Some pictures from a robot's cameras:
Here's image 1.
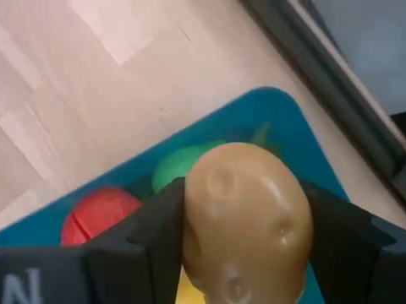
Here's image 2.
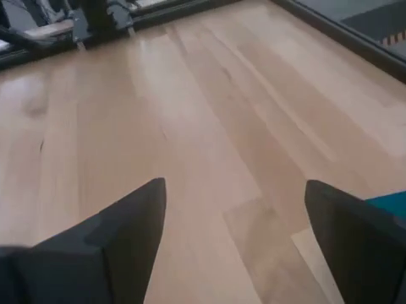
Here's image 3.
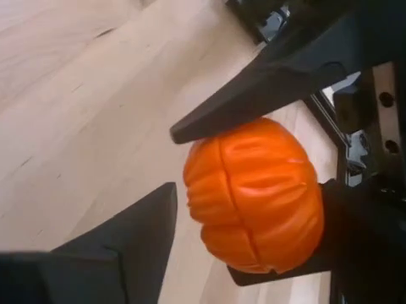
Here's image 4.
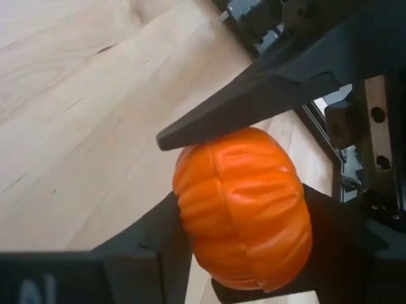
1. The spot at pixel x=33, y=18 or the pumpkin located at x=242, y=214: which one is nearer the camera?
The pumpkin located at x=242, y=214, it seems.
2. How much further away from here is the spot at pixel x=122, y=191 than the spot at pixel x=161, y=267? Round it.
That's about 20 cm.
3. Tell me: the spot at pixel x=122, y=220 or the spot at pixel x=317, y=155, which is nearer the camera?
The spot at pixel x=122, y=220 is in front.
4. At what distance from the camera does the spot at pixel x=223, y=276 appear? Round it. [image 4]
Close to 8 cm.
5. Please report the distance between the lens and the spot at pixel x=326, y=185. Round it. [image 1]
15 cm, roughly.
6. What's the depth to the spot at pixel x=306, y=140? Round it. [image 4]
It's roughly 59 cm from the lens.
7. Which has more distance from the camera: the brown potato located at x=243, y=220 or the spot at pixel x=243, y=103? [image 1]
It would be the spot at pixel x=243, y=103.
